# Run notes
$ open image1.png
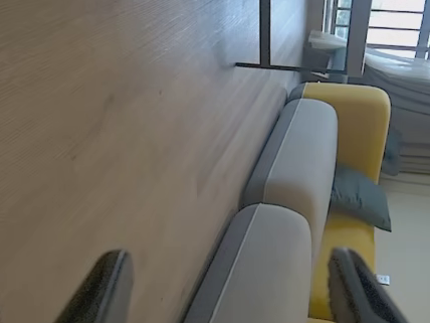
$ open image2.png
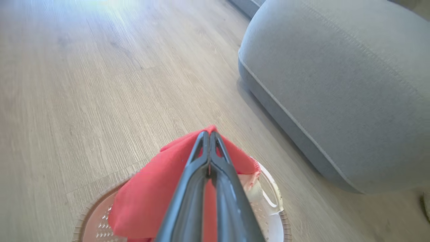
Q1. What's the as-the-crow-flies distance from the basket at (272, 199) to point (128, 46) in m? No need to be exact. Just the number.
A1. 0.7

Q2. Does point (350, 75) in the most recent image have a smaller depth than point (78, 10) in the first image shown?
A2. Yes.

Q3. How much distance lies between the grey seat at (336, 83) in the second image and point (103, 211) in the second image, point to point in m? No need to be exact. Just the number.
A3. 0.5

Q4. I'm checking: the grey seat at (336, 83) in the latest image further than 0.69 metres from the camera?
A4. No.

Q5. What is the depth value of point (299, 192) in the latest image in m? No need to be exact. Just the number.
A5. 0.5

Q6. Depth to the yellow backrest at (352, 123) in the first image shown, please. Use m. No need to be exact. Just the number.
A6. 3.0

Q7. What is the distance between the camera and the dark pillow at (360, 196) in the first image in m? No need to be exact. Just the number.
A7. 2.9

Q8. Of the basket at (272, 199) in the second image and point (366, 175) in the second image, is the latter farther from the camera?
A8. Yes.

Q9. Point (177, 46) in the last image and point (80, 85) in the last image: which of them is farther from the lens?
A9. point (177, 46) in the last image

